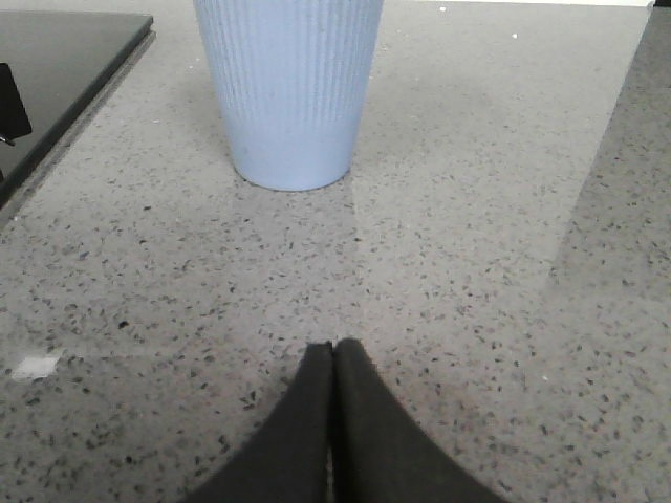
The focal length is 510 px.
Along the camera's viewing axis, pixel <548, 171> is ten inches out.
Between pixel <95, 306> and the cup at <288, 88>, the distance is four inches.
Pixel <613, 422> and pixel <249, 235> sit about five inches from each other.
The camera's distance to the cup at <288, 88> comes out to seven inches.
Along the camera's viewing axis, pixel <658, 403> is six inches out.
